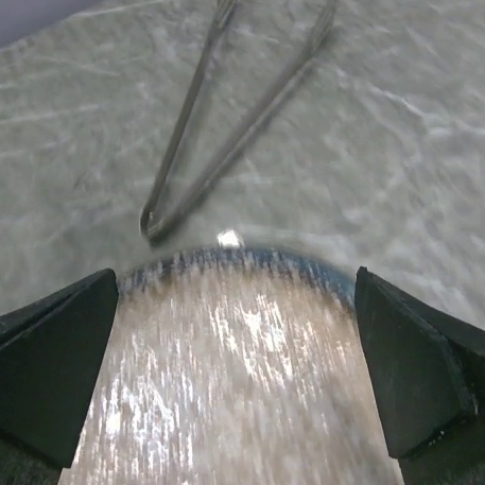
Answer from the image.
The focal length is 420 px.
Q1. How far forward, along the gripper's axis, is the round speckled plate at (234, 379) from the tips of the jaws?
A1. 0.02 meters

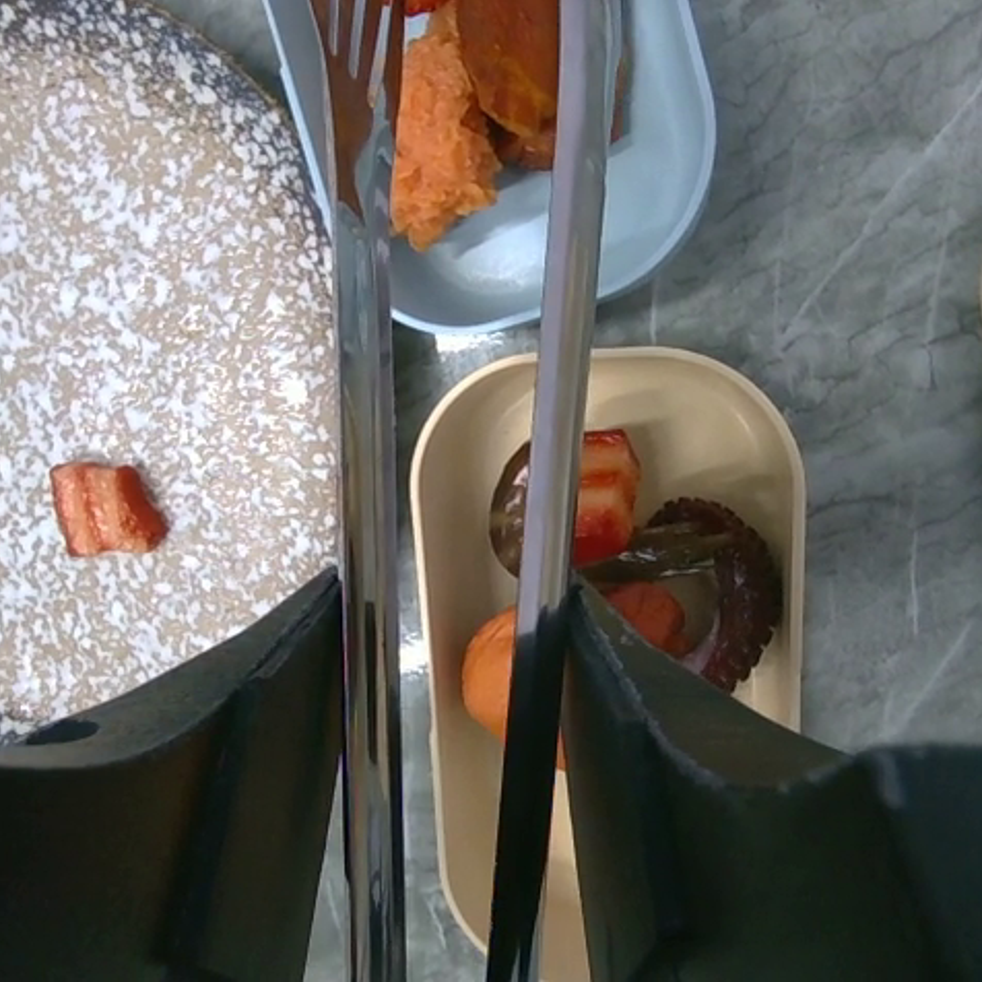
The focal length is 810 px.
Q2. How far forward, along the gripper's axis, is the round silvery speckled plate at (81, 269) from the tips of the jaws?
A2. 0.15 meters

